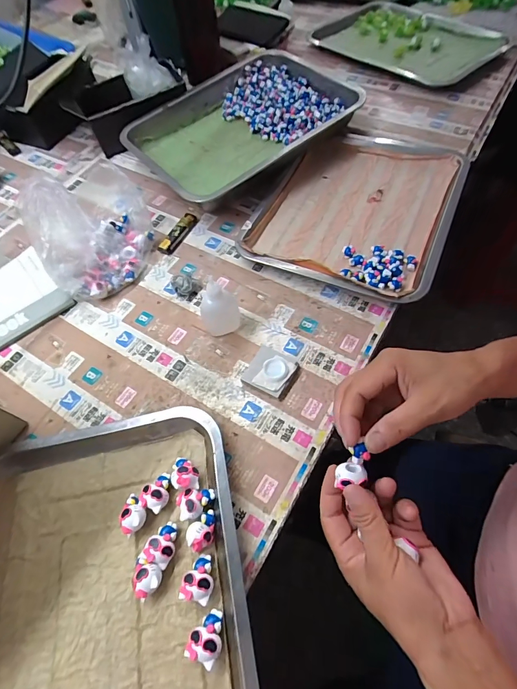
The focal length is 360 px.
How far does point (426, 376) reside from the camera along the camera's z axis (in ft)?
0.916

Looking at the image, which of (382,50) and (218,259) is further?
(382,50)

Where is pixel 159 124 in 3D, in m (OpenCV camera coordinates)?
(-0.164, -0.366, 0.600)

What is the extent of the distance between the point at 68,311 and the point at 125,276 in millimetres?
89

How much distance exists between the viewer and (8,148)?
2.150 feet

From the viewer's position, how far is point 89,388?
1.388ft

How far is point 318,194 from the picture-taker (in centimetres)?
55.1

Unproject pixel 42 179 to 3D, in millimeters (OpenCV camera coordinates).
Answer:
(-276, -211, 460)

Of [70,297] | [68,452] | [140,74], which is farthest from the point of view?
[140,74]

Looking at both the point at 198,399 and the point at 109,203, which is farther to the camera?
the point at 109,203

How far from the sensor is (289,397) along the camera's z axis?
40.0 cm

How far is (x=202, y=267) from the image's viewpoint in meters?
0.506

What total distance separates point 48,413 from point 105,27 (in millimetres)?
772

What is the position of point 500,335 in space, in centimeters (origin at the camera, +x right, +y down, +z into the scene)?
(78.8, -3.0, 117.3)

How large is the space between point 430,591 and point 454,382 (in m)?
0.147

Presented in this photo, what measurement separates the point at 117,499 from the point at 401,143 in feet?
2.019

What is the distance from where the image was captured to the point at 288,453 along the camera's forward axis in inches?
14.47

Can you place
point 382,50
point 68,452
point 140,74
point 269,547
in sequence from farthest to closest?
point 382,50 > point 140,74 > point 68,452 > point 269,547

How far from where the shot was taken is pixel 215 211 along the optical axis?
55.1 cm

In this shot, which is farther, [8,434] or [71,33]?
[71,33]

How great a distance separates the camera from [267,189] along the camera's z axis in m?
0.570

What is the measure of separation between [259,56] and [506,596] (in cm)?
79.4

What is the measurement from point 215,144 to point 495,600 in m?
0.686
